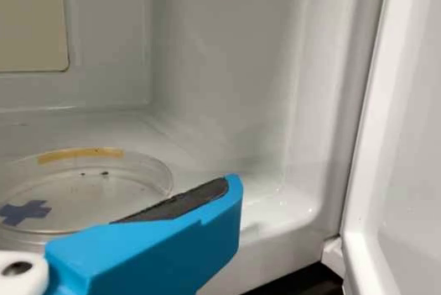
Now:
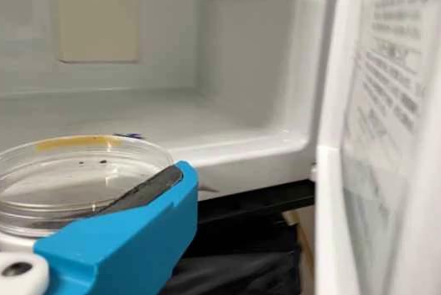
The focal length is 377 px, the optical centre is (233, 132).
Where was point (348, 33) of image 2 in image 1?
[405, 42]
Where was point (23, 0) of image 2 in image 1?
out of view
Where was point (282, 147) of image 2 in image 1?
[282, 219]
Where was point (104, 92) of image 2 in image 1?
[16, 115]
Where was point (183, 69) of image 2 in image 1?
[132, 82]
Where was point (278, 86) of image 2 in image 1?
[270, 117]
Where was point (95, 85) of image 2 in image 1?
[4, 105]
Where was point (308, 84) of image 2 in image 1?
[321, 120]
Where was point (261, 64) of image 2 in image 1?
[242, 82]
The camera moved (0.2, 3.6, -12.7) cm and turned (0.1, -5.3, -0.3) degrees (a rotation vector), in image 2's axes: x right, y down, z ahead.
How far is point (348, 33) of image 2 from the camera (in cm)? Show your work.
Match in image 1: (405, 42)
Lens distortion: small
With the camera's turn undone = (405, 42) rotated by (-0.1, 5.3, 0.3) degrees = (450, 39)
Parallax in x = 450 - 348 = 102 px
Pixels from centre = 450 - 233 = 217 px
Depth = (focal length × move right - pixels from centre × move ahead) / parallax = (377 × 0.2 - 217 × (-12.7)) / 102 = (75.4 - (-2755.9)) / 102 = 2831.3 / 102 = 27.8 cm
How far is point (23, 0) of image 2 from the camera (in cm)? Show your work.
Match in image 1: out of view, so can't triangulate
Estimated depth ≈ 43.2 cm
